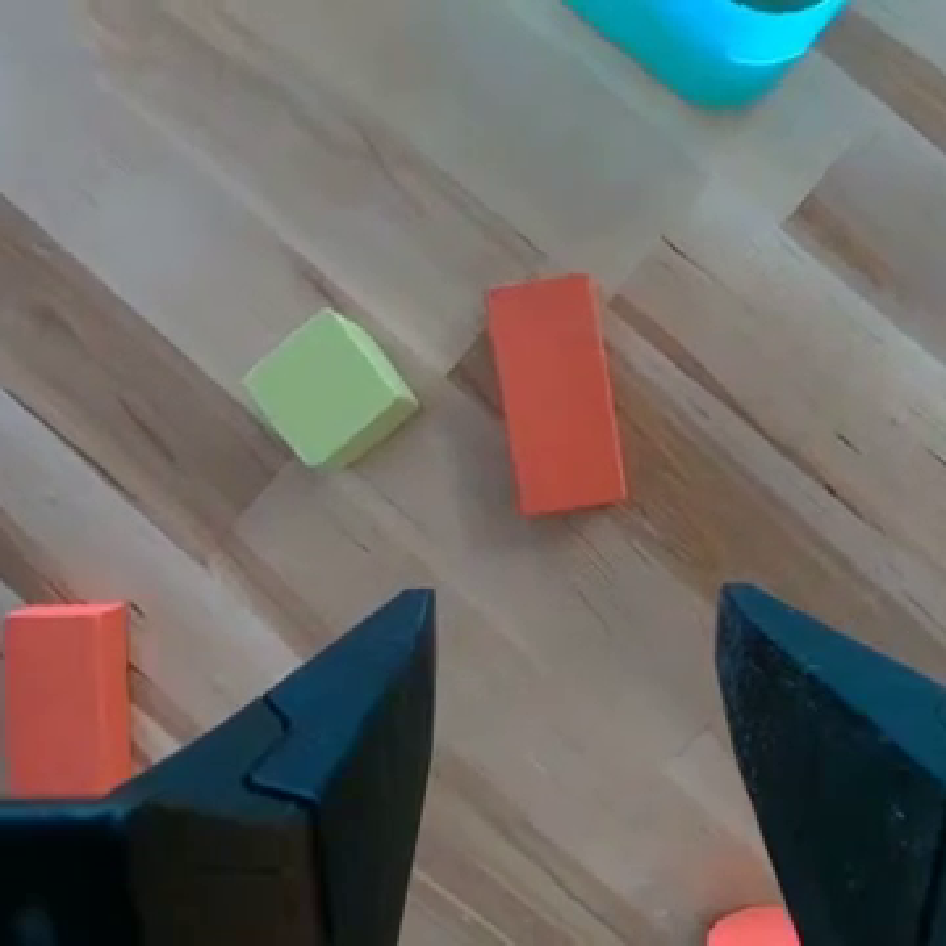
Input: In a selfie-style mirrored version of this photo, is the teal bin located at column 718, row 48 on the right side?
Options: no | yes
Output: no
Input: Which direction, left or right, would a camera pan that heads toward the light green block located at column 327, row 390?
Options: left | right
Output: left
Input: Going to the orange block located at column 545, row 314 after the light green block located at column 327, row 390, would the gripper head right or left?
Options: right | left
Output: right
Input: Hit the teal bin located at column 718, row 48 from its right side, as seen in the image: would it move toward the picture's middle?
Options: no | yes
Output: yes
